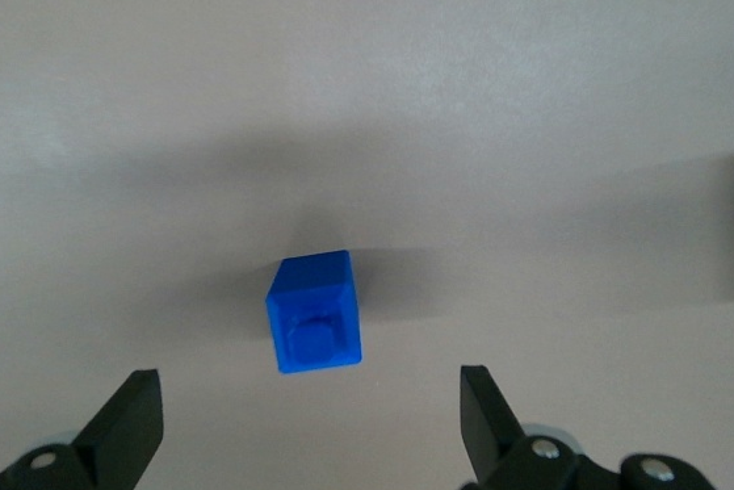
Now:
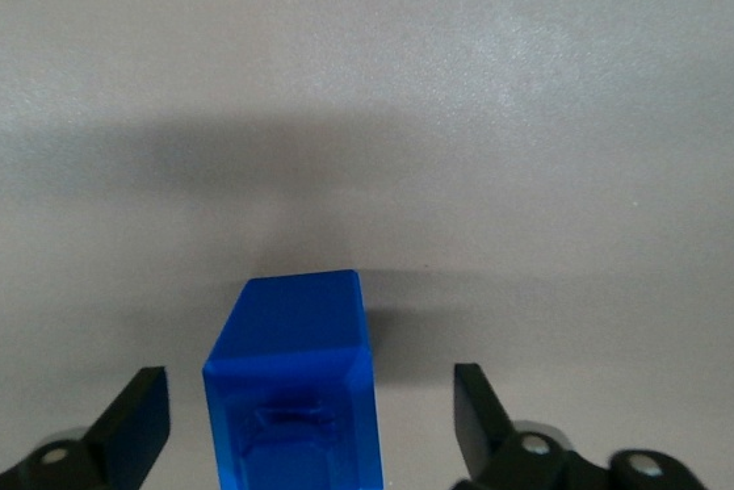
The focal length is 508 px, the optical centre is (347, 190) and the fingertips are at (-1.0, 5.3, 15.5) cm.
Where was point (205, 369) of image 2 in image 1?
[265, 297]
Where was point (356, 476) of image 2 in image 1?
[346, 348]
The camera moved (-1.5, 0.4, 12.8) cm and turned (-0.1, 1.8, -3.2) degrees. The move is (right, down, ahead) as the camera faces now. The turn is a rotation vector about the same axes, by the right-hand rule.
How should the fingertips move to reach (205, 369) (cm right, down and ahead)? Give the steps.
In image 1: (265, 297)
Lens distortion: small
Corrected for the turn = (265, 297) rotated by (0.1, -1.8, 3.2) degrees = (243, 291)
Shift in y = 291 − 369 = -78 px
Pixels from centre = 291 − 190 = 101 px
Depth = (focal length × move down − pixels from centre × move ahead) ÷ shift = (508 × 0.4 − 101 × 12.8) ÷ (-78) = (203.2 − 1292.8) ÷ (-78) = -1089.6 ÷ (-78) = 14.0 cm
Right of the camera = (x − centre x) × depth ÷ focal length = (205 − 347) × 14.0 ÷ 508 = -3.9 cm
Down from the camera = (y − centre y) × depth ÷ focal length = (369 − 190) × 14.0 ÷ 508 = 4.9 cm
From the fingertips = (right, down, depth) − fingertips = (-3.9, 4.9, 14.0) − (-1.0, 5.3, 15.5) = (-2.9, -0.4, -1.5) cm
If I closed now, would that point be between the fingertips? maybe
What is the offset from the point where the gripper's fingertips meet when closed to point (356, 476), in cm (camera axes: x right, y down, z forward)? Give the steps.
In image 1: (346, 348)
Lens distortion: small
Corrected for the turn = (346, 348) rotated by (0.1, -1.8, 3.2) degrees = (321, 346)
Shift in y = 346 − 476 = -130 px
Pixels from centre = 346 − 190 = 156 px
Depth = (focal length × move down − pixels from centre × move ahead) ÷ shift = (508 × 0.4 − 156 × 12.8) ÷ (-130) = (203.2 − 1996.8) ÷ (-130) = -1793.6 ÷ (-130) = 13.8 cm
Right of the camera = (x − centre x) × depth ÷ focal length = (356 − 347) × 13.8 ÷ 508 = 0.2 cm
Down from the camera = (y − centre y) × depth ÷ focal length = (476 − 190) × 13.8 ÷ 508 = 7.8 cm
From the fingertips = (right, down, depth) − fingertips = (0.2, 7.8, 13.8) − (-1.0, 5.3, 15.5) = (1.2, 2.5, -1.7) cm
If I closed now, would that point be between the fingertips? no
